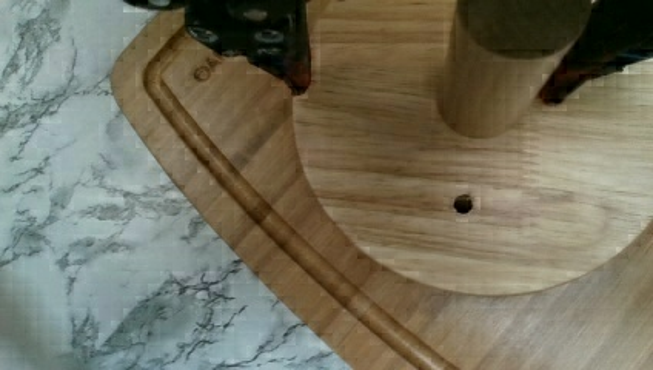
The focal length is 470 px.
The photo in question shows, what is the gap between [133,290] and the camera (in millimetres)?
225

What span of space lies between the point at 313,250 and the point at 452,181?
6.5 cm

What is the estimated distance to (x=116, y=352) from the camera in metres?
0.221

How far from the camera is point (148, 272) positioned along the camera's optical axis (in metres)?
0.226

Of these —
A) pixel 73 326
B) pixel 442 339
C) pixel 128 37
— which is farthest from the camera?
pixel 128 37

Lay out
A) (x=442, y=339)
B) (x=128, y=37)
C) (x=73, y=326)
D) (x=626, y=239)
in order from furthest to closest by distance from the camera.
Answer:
(x=128, y=37) → (x=73, y=326) → (x=442, y=339) → (x=626, y=239)

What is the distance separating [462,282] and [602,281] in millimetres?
60

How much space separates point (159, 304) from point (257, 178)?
0.077 m

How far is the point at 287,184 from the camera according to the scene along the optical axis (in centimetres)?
20.7

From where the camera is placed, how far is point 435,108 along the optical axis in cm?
17.9

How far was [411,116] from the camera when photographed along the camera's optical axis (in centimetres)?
17.9

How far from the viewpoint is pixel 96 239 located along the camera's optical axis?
0.765ft

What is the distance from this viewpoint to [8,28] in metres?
0.266

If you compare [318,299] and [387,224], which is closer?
[387,224]

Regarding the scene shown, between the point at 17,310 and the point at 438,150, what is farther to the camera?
the point at 17,310

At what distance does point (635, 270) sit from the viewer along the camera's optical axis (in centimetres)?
18.3

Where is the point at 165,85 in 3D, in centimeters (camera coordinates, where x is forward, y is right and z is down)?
(22.4, -7.9, -4.5)

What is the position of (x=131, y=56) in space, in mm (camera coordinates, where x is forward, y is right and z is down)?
(229, -97, -60)

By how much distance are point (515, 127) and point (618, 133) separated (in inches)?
1.38

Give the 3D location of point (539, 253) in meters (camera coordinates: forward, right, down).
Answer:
(0.166, 0.071, 0.025)

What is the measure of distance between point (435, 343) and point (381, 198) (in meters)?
0.062
